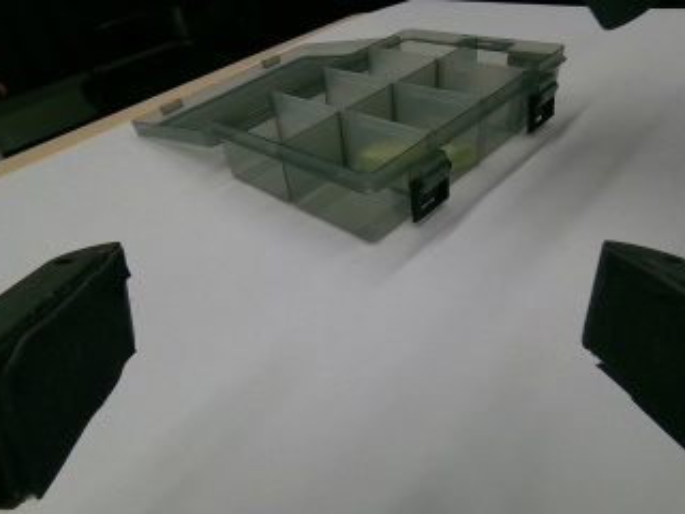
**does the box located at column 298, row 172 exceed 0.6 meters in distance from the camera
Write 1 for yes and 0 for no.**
0

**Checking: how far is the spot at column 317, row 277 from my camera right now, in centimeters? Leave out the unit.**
22.3

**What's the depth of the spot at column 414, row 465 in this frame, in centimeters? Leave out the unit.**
14.9

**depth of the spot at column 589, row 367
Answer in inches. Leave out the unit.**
6.7

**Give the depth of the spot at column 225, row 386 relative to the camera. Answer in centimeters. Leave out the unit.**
18.0

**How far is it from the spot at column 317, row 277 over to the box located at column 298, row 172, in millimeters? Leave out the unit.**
63

